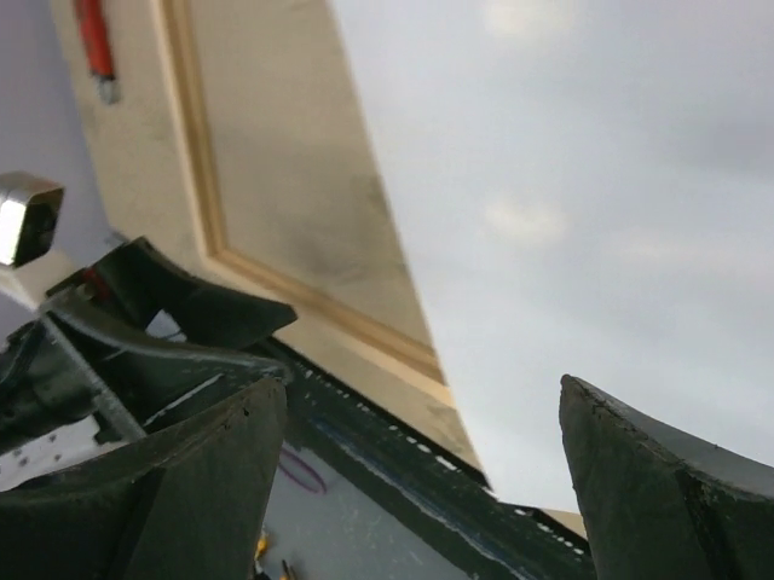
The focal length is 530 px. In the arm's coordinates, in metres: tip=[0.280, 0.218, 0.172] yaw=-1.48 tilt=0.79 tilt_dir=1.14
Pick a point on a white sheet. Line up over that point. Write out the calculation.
White sheet: pixel (653, 156)
Going straight down, the gripper lands at: (628, 250)
Gap right in the image ≈ 0.004 m
Gap up in the image ≈ 0.045 m
Image right, in the arm's axes = (cos(yaw), sin(yaw)) = (cos(-1.48), sin(-1.48)) = (0.091, -0.996)
Image up, in the arm's axes = (-sin(yaw), cos(yaw)) = (0.996, 0.091)
Move = gap right × image right + gap up × image up = 0.004 × (0.091, -0.996) + 0.045 × (0.996, 0.091) = (0.045, 0.000) m
Goal = tip + move = (0.280, 0.218) + (0.045, 0.000) = (0.325, 0.218) m
Distance to move = √(0.045² + 0.000²) = 0.045 m
Already lined up (within 0.02 m)? 0.045 ≥ 0.02, so no
